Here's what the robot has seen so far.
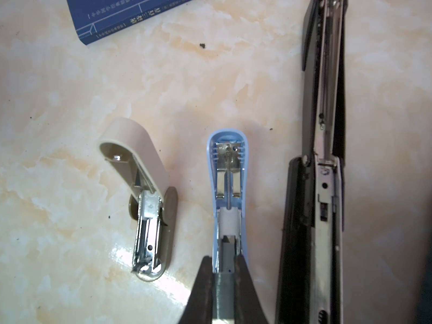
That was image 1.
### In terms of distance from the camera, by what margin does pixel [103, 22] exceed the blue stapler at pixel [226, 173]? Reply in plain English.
The front-to-back separation from the blue stapler at pixel [226, 173] back to pixel [103, 22] is 5.7cm.

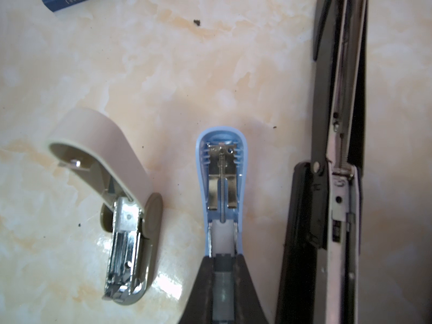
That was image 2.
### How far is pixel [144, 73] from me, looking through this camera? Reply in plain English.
The distance between the lens and pixel [144, 73] is 14.5cm.

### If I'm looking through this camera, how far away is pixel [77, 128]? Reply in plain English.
The z-distance from the camera to pixel [77, 128] is 6.4cm.

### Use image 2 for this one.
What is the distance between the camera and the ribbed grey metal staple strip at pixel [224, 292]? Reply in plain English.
Relative to the camera, the ribbed grey metal staple strip at pixel [224, 292] sits at a depth of 10.0cm.

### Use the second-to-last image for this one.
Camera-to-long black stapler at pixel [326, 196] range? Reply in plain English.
Measured from the camera, the long black stapler at pixel [326, 196] is 11.2cm away.

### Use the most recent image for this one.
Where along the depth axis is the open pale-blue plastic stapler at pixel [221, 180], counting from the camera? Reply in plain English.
The image puts the open pale-blue plastic stapler at pixel [221, 180] at a depth of 10.7cm.

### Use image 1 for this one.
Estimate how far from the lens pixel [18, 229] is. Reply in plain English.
As far as I can tell, pixel [18, 229] is 16.3cm from the camera.

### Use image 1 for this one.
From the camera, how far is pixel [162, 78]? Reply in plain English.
From the lens, pixel [162, 78] is about 17.6cm away.

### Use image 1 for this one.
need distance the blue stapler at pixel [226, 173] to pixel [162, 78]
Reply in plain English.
The real-world distance between the blue stapler at pixel [226, 173] and pixel [162, 78] is approximately 11.3cm.

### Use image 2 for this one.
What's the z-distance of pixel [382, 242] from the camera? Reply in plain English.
As far as I can tell, pixel [382, 242] is 11.8cm from the camera.

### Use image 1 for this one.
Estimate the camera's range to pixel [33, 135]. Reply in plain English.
The image puts pixel [33, 135] at a depth of 18.0cm.

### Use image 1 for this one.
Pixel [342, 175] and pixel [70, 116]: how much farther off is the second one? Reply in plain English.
The front-to-back separation from pixel [342, 175] back to pixel [70, 116] is 6.5cm.

